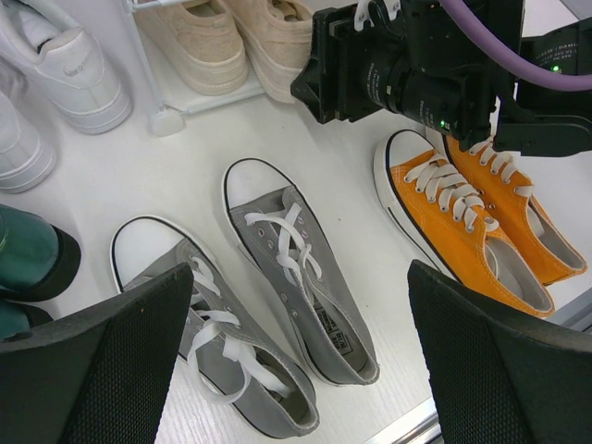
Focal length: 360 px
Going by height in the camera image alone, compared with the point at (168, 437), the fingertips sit higher.
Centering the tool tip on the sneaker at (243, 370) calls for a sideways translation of 4.4 cm to the left.
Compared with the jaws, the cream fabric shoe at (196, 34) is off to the left.
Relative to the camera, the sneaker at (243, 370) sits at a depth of 28.8 cm.
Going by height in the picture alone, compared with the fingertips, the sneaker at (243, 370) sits lower.
